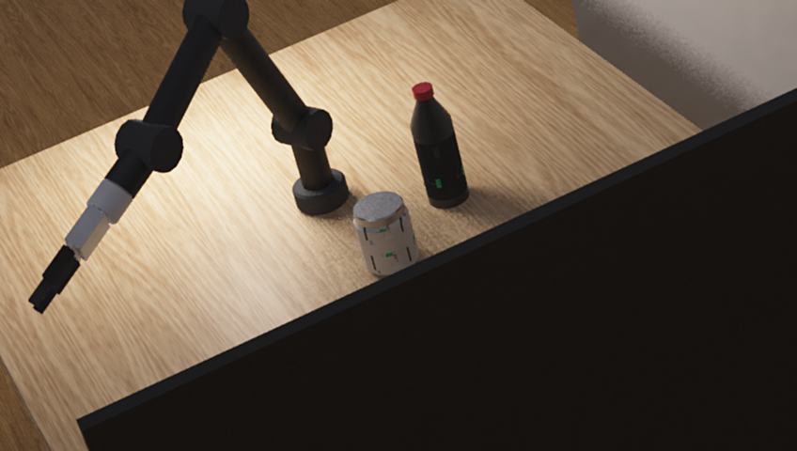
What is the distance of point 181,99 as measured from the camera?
2.70 m

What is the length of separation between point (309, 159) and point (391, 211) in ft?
0.75

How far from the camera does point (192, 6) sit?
276.8 cm

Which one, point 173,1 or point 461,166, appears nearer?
point 461,166

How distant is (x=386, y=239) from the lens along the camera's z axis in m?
2.81

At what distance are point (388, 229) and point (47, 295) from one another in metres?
0.48

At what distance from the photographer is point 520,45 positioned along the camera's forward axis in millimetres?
3302

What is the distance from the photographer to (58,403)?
276.9cm

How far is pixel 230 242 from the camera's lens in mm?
3006

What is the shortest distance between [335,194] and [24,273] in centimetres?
48.9

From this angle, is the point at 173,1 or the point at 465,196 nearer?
the point at 465,196

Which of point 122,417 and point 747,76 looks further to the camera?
point 747,76

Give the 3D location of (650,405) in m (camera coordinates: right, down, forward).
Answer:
(0.262, 0.187, 2.108)

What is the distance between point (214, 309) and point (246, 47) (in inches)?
14.75

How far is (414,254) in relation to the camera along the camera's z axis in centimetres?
284.6

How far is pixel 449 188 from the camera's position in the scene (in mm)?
2935

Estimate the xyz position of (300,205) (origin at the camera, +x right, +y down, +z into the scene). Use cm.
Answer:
(-14.6, -3.0, 301.7)

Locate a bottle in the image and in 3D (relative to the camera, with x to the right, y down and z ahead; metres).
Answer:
(437,150), at (0.056, -0.107, 2.898)
